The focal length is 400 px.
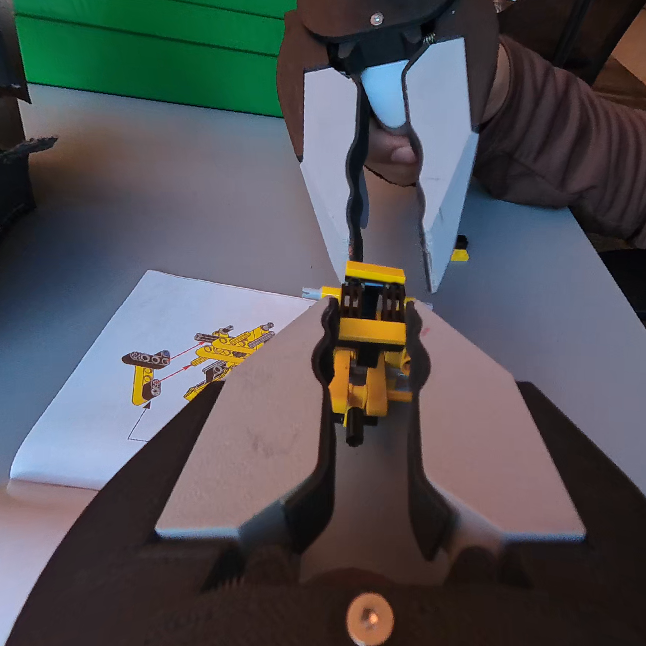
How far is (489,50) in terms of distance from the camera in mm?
158

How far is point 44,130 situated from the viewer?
0.337 metres

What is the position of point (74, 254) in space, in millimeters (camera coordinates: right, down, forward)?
(-138, -37, 253)

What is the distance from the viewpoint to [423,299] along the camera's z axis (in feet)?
0.812

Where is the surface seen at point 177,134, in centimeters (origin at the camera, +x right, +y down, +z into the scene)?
(-11.3, -15.1, 35.2)

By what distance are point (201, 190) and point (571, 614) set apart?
311 mm

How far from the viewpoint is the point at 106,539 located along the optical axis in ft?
0.216

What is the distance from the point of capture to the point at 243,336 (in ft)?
0.718

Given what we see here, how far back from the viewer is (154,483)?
74 mm

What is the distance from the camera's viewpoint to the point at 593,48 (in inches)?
33.05

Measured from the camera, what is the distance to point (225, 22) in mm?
327

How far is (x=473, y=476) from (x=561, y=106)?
0.320 m

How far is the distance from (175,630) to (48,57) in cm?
44.3

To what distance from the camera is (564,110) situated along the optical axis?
0.924ft

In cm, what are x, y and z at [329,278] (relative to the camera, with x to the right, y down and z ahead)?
(0.7, -2.7, 25.4)
